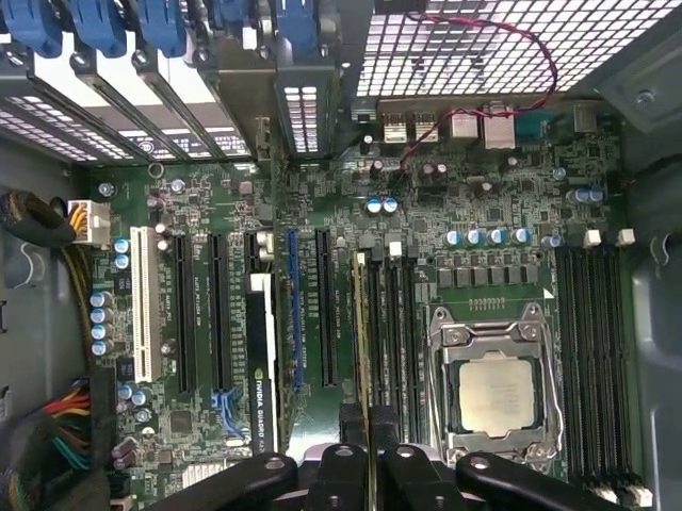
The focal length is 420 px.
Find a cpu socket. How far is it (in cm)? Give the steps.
Position in the image: (492, 393)
Opposite edges: (431, 391), (556, 386)
Span in pixels = √((556 - 431)² + (391 - 386)²) = 125 px
Actual span ≈ 7.5 cm
Distance from the camera = focal length · actual span / span in pixels = 420 · 7.5 / 125 = 25.2 cm
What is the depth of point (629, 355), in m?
0.25
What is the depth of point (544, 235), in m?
0.25
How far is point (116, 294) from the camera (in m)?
0.24
